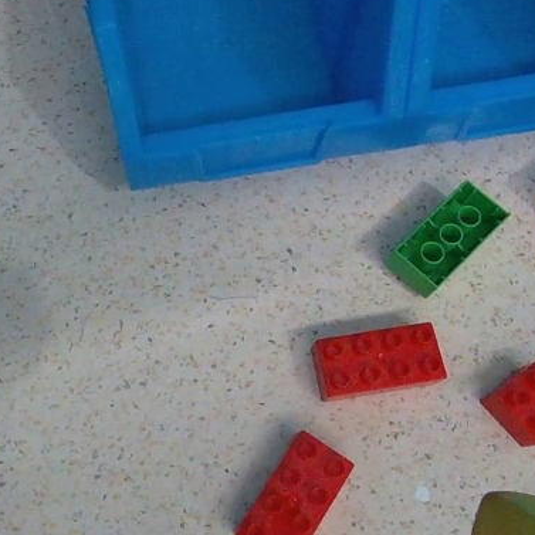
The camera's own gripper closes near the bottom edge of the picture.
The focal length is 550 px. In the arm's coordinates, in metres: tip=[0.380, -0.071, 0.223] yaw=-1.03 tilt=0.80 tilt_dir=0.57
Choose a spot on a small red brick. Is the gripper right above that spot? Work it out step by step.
Small red brick: pixel (532, 402)
Going straight down, the gripper lands at: (207, 512)
Error right in the image ~ 0.168 m
Error up in the image ~ 0.054 m
Image right, in the arm's axes = (cos(yaw), sin(yaw)) = (cos(-1.03), sin(-1.03)) = (0.515, -0.857)
Image up, in the arm's axes = (-sin(yaw), cos(yaw)) = (0.857, 0.515)
Move = error right * image right + error up * image up = 0.168 * (0.515, -0.857) + 0.054 * (0.857, 0.515) = (0.133, -0.116) m
Goal = tip + move = (0.380, -0.071) + (0.133, -0.116) = (0.513, -0.187) m
Length of the move = sqrt(0.133**2 + (-0.116)**2) = 0.176 m
Lined up (within 0.02 m)? 0.176 >= 0.02, so no
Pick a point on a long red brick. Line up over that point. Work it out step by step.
Long red brick: pixel (297, 500)
Going straight down, the gripper lands at: (207, 512)
Error right in the image ~ 0.045 m
Error up in the image ~ 0.007 m
Image right, in the arm's axes = (cos(yaw), sin(yaw)) = (cos(-1.03), sin(-1.03)) = (0.515, -0.857)
Image up, in the arm's axes = (-sin(yaw), cos(yaw)) = (0.857, 0.515)
Move = error right * image right + error up * image up = 0.045 * (0.515, -0.857) + 0.007 * (0.857, 0.515) = (0.029, -0.035) m
Goal = tip + move = (0.380, -0.071) + (0.029, -0.035) = (0.409, -0.106) m
Length of the move = sqrt(0.029**2 + (-0.035)**2) = 0.045 m
Lined up to begin with (within 0.02 m)? 0.045 >= 0.02, so no
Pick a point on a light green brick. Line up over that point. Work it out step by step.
Light green brick: pixel (450, 234)
Going straight down, the gripper lands at: (207, 512)
Error right in the image ~ 0.140 m
Error up in the image ~ 0.152 m
Image right, in the arm's axes = (cos(yaw), sin(yaw)) = (cos(-1.03), sin(-1.03)) = (0.515, -0.857)
Image up, in the arm's axes = (-sin(yaw), cos(yaw)) = (0.857, 0.515)
Move = error right * image right + error up * image up = 0.140 * (0.515, -0.857) + 0.152 * (0.857, 0.515) = (0.202, -0.042) m
Goal = tip + move = (0.380, -0.071) + (0.202, -0.042) = (0.582, -0.113) m
Length of the move = sqrt(0.202**2 + (-0.042)**2) = 0.206 m
Lined up to begin with (within 0.02 m)? 0.206 >= 0.02, so no
